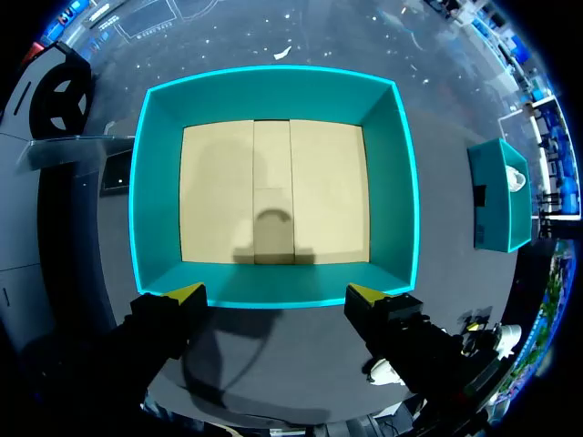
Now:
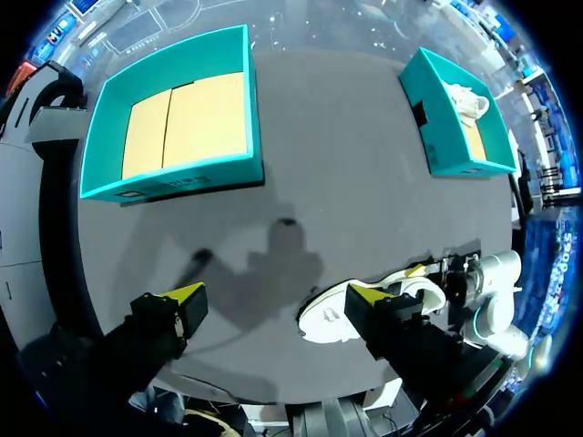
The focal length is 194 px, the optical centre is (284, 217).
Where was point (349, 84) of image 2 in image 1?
[439, 161]
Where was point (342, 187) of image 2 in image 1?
[422, 267]
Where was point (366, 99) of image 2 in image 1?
[448, 180]
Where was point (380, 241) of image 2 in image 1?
[434, 304]
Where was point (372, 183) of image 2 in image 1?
[440, 262]
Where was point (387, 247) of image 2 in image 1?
[437, 307]
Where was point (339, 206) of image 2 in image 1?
[417, 283]
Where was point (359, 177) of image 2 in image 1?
[434, 258]
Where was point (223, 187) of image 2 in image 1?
hidden
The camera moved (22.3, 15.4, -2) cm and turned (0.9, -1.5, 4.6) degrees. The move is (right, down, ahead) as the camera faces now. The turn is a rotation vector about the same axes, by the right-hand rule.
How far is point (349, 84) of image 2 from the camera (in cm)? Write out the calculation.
Match in image 1: (439, 161)
Lens distortion: too large to triangulate
Estimated depth ≈ 35.9 cm
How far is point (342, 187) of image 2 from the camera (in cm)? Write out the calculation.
Match in image 1: (422, 267)
Lens distortion: too large to triangulate
Estimated depth ≈ 36.0 cm
